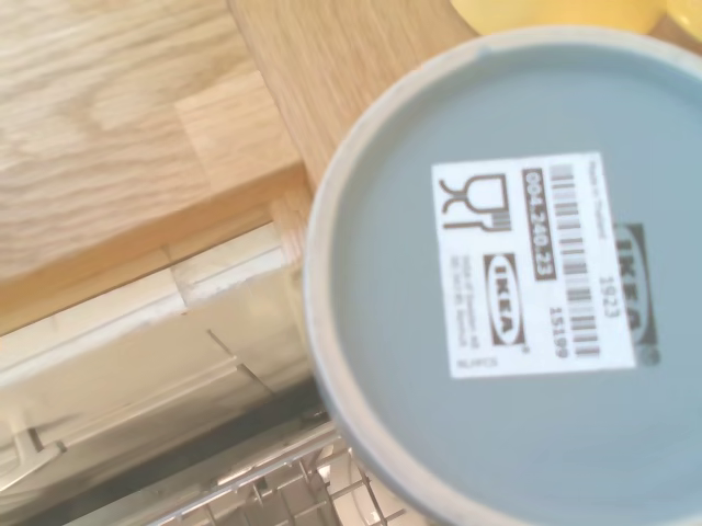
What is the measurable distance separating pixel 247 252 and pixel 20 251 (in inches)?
3.46

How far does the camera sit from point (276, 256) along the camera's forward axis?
290 mm

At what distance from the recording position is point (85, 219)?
10.09 inches

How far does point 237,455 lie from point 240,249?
0.600m

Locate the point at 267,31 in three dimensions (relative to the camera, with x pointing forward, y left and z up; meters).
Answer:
(0.282, 0.040, 0.101)

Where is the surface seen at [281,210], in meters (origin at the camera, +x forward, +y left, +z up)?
(0.295, 0.036, 0.025)

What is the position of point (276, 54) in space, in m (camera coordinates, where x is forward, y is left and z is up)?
(0.280, 0.035, 0.090)

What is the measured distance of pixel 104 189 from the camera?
0.853 ft

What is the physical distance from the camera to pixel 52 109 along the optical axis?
0.265m

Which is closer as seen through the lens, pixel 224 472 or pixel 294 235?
pixel 294 235

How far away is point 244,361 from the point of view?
0.489 m

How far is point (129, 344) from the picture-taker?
29.6 centimetres

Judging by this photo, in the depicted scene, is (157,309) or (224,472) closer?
(157,309)

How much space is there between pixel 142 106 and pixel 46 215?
2.25 inches

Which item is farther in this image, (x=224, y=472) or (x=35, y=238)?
(x=224, y=472)

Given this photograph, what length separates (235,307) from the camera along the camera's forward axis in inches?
12.41

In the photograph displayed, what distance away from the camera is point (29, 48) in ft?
0.885

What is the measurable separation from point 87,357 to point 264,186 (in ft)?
0.349

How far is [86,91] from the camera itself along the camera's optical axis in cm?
26.8

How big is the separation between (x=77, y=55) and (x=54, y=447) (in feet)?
0.810

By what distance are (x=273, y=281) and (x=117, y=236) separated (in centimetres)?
7.3
